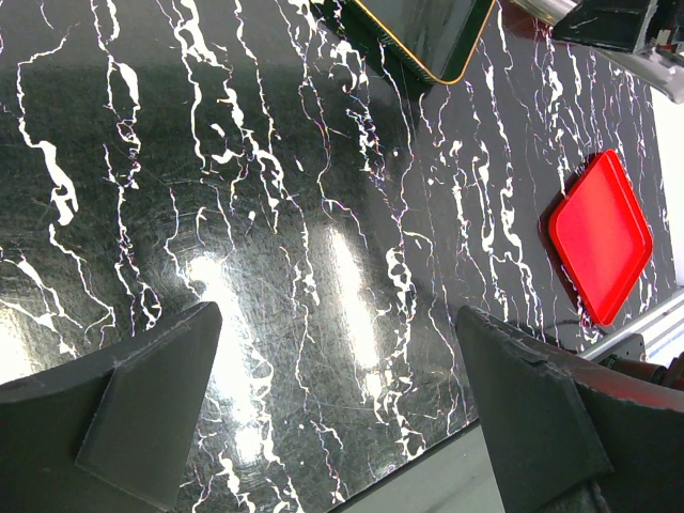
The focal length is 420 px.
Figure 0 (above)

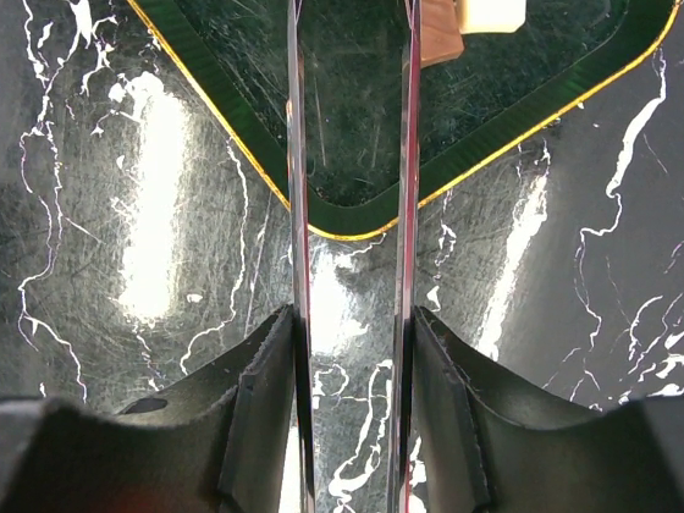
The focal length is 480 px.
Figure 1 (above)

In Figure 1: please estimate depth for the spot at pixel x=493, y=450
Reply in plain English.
The spot at pixel x=493, y=450 sits 5.9 cm from the camera.

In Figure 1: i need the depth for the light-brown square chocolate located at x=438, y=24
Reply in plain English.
From where the picture was taken, the light-brown square chocolate located at x=438, y=24 is about 18.8 cm away.

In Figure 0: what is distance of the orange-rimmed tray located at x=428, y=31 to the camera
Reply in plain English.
Seen from the camera, the orange-rimmed tray located at x=428, y=31 lies at a depth of 41.4 cm.

